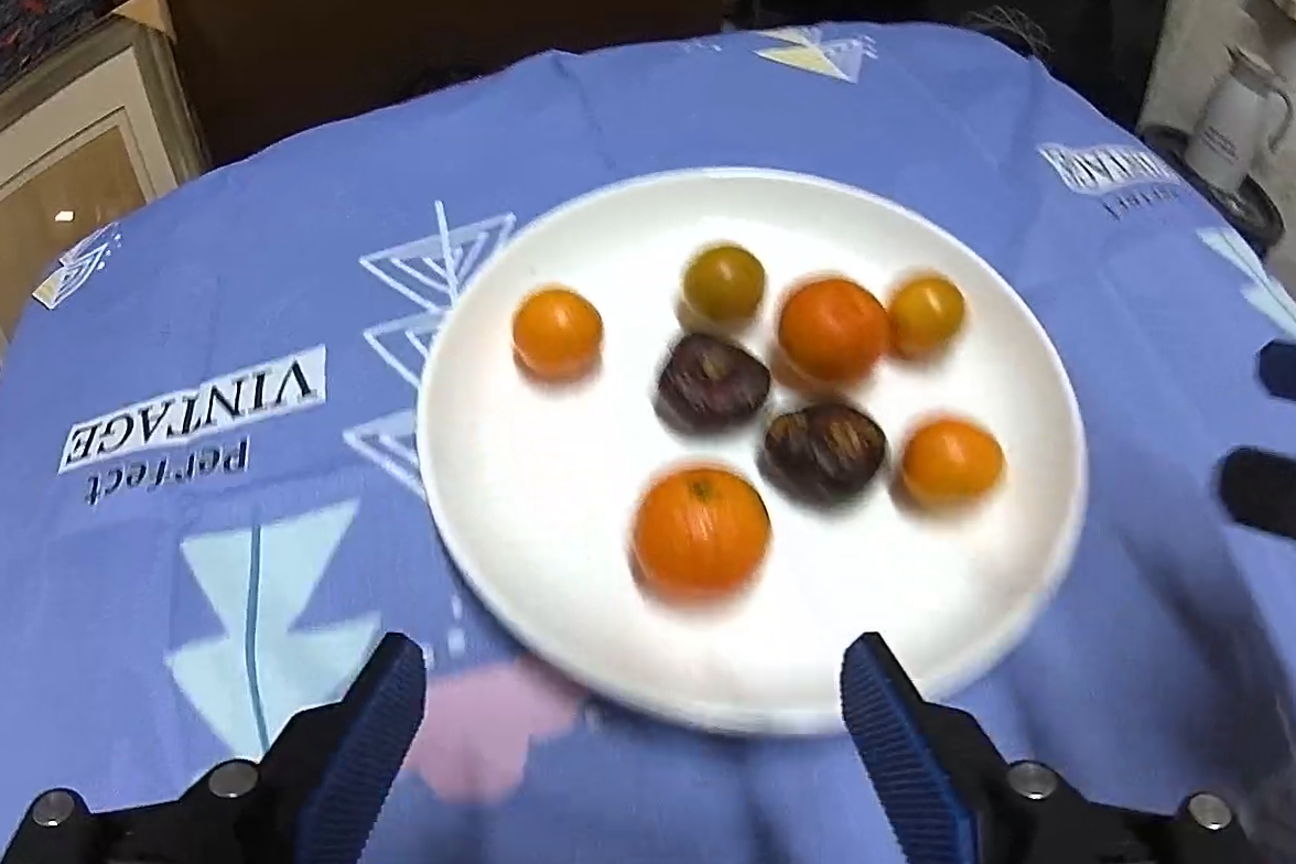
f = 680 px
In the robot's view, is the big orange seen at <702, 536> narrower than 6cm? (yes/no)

yes

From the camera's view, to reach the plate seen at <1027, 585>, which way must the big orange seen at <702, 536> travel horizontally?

right

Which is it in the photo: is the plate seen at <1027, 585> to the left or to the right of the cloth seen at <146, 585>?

right

